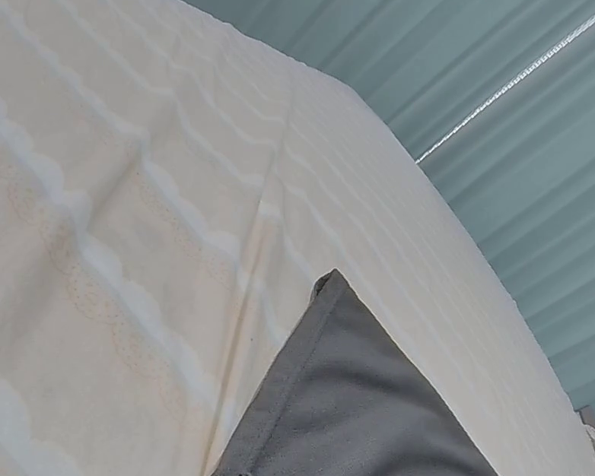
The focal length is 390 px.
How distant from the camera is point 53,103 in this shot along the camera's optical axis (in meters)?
0.212

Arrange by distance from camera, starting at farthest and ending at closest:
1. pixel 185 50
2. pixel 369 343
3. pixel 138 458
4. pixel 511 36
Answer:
pixel 511 36, pixel 185 50, pixel 369 343, pixel 138 458

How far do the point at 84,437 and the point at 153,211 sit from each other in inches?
5.14

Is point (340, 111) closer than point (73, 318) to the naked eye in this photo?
No

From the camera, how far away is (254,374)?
0.184 metres

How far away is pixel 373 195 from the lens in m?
0.566

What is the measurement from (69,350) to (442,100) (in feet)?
5.543

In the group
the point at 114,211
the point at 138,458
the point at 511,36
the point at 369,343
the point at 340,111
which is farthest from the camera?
the point at 511,36

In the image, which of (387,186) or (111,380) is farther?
(387,186)

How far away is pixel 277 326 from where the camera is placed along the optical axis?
0.223 metres

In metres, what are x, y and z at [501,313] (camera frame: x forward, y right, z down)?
(0.855, 0.470, 0.150)

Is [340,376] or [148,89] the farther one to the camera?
[148,89]

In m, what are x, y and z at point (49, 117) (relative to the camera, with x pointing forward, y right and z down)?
(0.200, -0.134, -0.075)

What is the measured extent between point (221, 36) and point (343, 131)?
10.01 inches

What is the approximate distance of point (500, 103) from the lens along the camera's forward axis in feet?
4.832

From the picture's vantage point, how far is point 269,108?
482mm

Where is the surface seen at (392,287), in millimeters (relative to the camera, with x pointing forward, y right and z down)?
(396, 95, 47)

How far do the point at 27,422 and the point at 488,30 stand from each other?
1.799 metres

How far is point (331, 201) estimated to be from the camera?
0.420 m

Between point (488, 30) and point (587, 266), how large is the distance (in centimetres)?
96.6

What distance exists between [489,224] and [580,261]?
393mm

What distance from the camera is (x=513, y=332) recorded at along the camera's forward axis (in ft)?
2.757

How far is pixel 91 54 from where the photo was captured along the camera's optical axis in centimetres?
28.7
